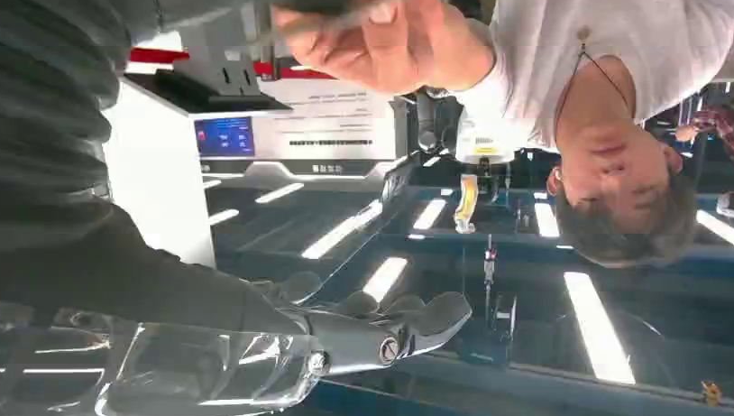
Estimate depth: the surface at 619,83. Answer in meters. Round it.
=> roughly 0.59 m
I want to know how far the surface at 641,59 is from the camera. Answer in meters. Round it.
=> roughly 0.58 m
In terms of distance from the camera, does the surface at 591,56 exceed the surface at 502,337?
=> no
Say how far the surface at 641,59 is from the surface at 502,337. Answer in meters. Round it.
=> roughly 1.76 m
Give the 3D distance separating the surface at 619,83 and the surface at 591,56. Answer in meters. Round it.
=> roughly 0.06 m
